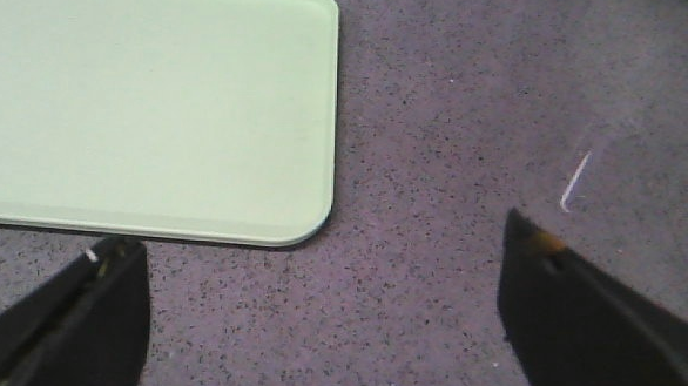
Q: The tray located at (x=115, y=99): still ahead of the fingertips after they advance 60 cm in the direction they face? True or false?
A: False.
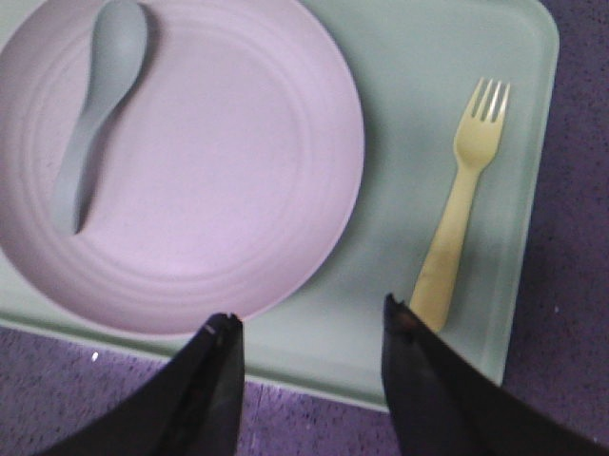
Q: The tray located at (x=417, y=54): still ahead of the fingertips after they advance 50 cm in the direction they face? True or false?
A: False.
